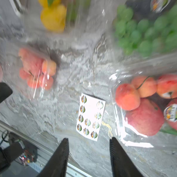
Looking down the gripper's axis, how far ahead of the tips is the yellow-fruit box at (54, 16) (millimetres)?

217

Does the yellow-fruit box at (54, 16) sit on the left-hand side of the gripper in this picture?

yes

